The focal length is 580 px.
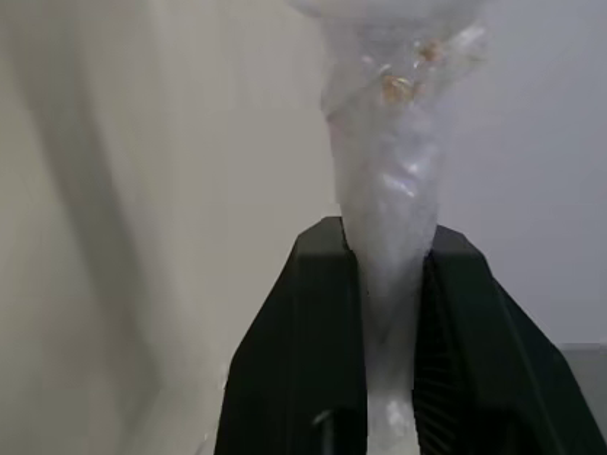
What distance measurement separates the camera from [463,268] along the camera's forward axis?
0.237 ft

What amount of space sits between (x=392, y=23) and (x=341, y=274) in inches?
1.26

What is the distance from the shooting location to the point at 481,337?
2.56 inches

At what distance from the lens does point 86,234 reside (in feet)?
0.372

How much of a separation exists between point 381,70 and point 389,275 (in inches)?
1.01

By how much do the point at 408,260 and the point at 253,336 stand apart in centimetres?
2.2

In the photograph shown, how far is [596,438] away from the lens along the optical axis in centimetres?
6.1

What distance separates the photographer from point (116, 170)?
0.120 m

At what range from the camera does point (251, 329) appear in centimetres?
6.7

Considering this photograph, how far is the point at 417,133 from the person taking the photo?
0.233 feet

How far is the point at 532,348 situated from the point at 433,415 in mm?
15

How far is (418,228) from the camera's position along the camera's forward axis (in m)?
0.072

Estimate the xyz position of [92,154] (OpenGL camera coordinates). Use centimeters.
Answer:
(-4.2, 1.5, -11.4)

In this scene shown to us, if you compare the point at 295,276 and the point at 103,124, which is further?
the point at 103,124

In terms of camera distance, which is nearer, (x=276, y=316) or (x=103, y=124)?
(x=276, y=316)

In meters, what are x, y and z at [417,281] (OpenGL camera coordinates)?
(0.015, -0.007, -0.075)

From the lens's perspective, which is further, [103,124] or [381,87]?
[103,124]

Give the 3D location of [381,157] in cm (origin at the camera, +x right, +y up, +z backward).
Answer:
(1.0, 0.9, -7.0)

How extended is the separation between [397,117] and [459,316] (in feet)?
0.081

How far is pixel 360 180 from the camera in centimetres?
7.2
